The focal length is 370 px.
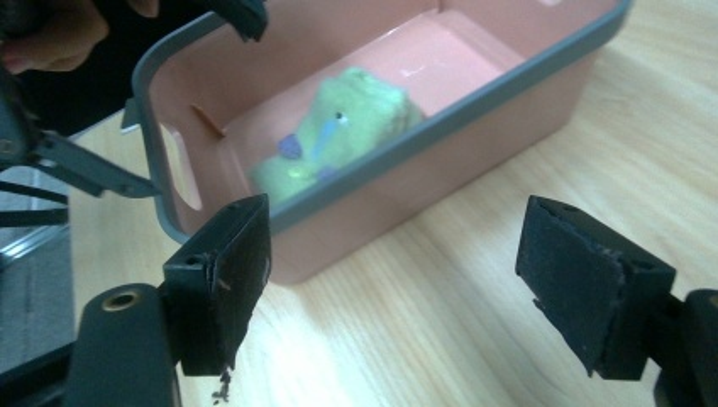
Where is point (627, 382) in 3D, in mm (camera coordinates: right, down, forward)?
(128, 85, 173)

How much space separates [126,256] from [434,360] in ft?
0.804

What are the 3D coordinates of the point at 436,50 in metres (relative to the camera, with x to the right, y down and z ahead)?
(0.066, -0.130, 0.312)

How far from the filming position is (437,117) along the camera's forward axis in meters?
0.168

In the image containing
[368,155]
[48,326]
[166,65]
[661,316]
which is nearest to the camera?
[661,316]

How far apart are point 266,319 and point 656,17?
0.357 meters

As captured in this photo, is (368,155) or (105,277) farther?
(105,277)

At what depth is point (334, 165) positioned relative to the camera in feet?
0.736

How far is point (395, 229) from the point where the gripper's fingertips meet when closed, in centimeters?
13.2

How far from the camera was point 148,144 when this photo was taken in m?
0.215

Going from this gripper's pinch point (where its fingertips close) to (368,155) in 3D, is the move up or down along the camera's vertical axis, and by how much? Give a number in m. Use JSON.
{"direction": "up", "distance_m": 0.028}

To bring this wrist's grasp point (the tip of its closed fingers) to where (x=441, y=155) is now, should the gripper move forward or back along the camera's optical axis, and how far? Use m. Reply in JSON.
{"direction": "forward", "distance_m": 0.084}

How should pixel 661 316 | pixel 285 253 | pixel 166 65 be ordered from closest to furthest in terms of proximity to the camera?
pixel 661 316
pixel 285 253
pixel 166 65

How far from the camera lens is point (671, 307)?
65 mm

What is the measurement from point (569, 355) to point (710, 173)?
137mm

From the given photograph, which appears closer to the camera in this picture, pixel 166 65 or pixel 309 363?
pixel 309 363

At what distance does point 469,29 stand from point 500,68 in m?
0.054

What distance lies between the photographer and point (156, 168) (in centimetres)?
20.0

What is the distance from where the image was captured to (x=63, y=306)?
109.5cm

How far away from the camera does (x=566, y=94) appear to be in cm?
21.6

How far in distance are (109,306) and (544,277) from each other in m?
0.091

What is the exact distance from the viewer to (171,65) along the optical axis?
0.275m

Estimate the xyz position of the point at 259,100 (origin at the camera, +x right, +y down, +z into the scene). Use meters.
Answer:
(-0.088, -0.091, 0.329)

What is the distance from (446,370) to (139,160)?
32.1 centimetres

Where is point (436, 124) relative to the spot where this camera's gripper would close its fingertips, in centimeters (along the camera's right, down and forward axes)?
(2.7, -4.2, 5.5)

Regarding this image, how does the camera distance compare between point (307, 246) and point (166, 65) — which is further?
point (166, 65)

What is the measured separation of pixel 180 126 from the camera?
0.272 m
